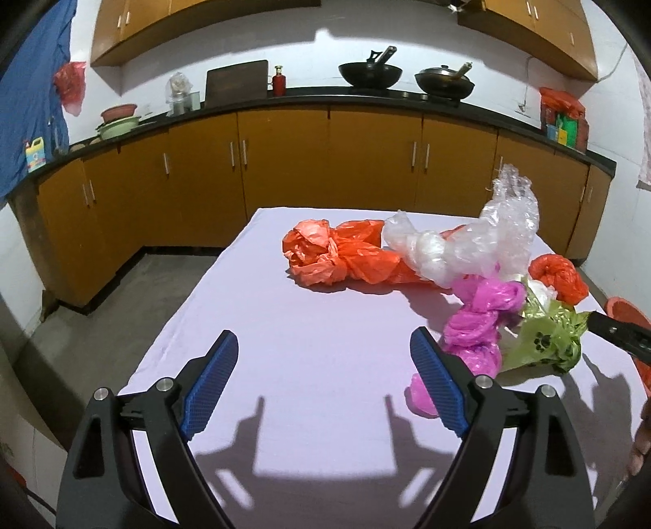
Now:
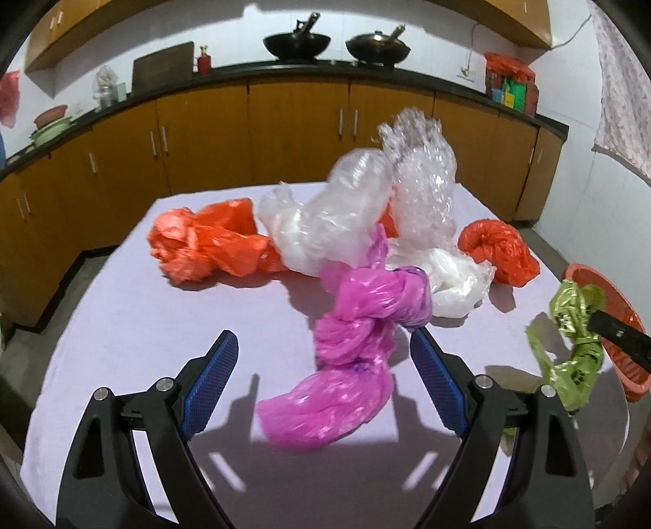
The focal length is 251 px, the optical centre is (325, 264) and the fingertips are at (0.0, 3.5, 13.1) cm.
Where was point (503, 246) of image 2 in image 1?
[562, 275]
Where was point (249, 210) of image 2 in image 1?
[380, 230]
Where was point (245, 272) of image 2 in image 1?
[378, 280]
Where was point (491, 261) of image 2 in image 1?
[554, 286]
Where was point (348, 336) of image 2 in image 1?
[481, 323]
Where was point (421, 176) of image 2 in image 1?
[512, 219]
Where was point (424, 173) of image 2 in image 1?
[515, 217]
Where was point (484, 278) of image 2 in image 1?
[551, 298]
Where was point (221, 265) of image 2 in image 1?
[357, 273]
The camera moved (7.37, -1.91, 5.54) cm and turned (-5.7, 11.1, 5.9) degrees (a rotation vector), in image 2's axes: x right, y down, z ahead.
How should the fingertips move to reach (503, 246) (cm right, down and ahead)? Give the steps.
Match in image 1: (562, 275)
Lens distortion: too large to triangulate
Depth by eye: about 19.8 cm
Right of the camera: about 17.3 cm
Down from the camera: about -1.7 cm
Offset = (right, down, depth) - fingertips = (17.3, -1.7, 19.8) - (0.0, 3.5, 13.1) = (17.3, -5.2, 6.7) cm
Is that point where the fingertips would close? no
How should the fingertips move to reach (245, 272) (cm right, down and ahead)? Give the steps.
Match in image 1: (378, 280)
Lens distortion: small
Without the rotation = (378, 280) rotated by (5.7, -11.1, -5.9) degrees = (329, 252)
Shift in x = 329 - 245 = 84 px
Pixels from centre = 329 - 325 = 4 px
Depth = (focal length * move right - pixels from centre * move ahead) / shift = (251 * 7.37 - 4 * 5.54) / 84 = (1849.87 - 22.16) / 84 = 1827.71 / 84 = 21.8 cm
Right of the camera: about -7.2 cm
Down from the camera: about 0.7 cm
Offset = (right, down, depth) - fingertips = (-7.2, 0.7, 21.8) - (0.0, 3.5, 13.1) = (-7.2, -2.8, 8.7) cm
Is that point where the fingertips would close? no
